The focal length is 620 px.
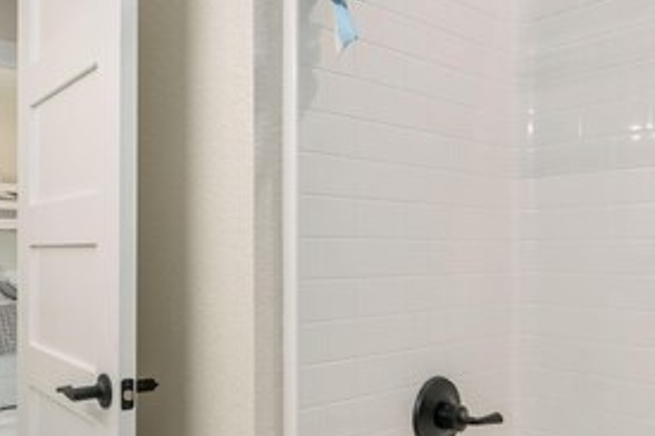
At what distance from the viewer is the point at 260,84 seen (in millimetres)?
1128

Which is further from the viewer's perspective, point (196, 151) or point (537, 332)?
point (537, 332)

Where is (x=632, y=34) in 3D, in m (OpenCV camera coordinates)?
(0.66, -0.40, 1.45)

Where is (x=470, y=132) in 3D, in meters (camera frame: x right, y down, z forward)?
(0.32, -0.20, 1.49)

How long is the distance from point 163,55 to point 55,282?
570mm

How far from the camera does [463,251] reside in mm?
1469

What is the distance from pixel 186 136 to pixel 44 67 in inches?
17.7

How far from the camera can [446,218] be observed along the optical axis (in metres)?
1.43

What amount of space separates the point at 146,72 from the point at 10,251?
14.6 ft

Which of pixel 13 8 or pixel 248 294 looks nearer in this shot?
pixel 248 294

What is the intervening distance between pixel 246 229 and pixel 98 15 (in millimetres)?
516

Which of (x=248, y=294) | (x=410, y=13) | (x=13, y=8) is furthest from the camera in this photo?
(x=13, y=8)

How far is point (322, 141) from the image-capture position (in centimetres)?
117

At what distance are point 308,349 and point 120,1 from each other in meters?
0.72

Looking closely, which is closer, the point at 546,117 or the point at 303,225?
the point at 303,225

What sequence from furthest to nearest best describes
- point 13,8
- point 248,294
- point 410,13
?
point 13,8 → point 410,13 → point 248,294

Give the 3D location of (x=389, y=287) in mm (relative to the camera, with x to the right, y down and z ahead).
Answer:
(119, 142, 1284)

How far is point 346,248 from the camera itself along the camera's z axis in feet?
3.94

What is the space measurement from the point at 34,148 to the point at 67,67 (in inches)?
12.2

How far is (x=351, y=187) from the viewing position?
1215mm

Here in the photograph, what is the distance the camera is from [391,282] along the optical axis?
1290mm

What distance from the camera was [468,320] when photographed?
1477mm

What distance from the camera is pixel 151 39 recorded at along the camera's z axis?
4.62ft
